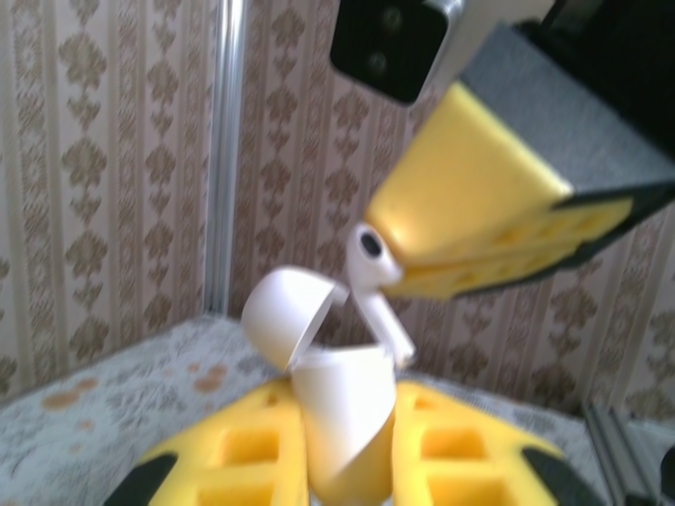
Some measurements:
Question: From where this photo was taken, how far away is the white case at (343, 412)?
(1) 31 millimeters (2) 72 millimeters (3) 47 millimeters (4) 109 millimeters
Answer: 2

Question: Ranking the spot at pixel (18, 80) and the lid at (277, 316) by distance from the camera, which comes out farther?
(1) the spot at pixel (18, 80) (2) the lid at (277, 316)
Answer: 1

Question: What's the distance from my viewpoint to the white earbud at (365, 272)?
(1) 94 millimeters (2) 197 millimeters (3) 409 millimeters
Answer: 1

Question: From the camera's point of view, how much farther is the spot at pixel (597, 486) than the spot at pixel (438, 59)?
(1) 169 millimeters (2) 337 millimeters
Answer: 2

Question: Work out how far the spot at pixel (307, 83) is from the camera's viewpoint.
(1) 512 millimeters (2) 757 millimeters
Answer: 2

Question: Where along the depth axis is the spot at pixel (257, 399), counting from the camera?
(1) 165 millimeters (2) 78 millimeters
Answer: 2

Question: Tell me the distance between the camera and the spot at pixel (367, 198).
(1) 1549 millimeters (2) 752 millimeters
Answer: 2

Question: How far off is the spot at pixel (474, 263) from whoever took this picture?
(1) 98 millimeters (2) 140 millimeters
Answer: 1

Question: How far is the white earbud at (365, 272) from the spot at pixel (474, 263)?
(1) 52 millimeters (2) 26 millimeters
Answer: 2

